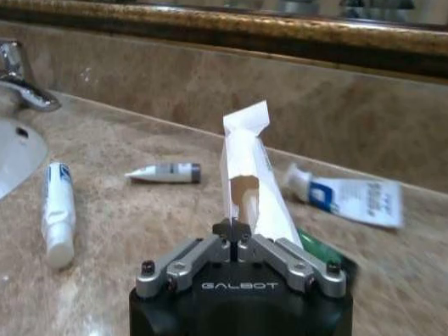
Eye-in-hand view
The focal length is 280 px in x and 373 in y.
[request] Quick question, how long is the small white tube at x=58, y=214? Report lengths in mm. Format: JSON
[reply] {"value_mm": 129}
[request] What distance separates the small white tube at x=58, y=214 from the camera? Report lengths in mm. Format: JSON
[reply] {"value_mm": 326}
